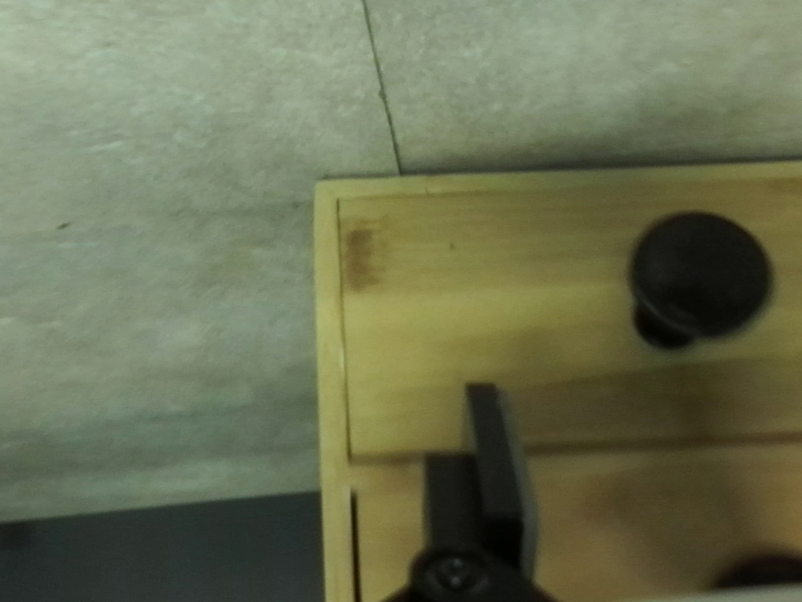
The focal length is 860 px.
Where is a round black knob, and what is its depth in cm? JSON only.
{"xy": [699, 275], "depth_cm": 18.4}
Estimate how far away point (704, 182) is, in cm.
21.3
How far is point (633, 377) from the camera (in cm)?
19.5
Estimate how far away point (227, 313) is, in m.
0.293
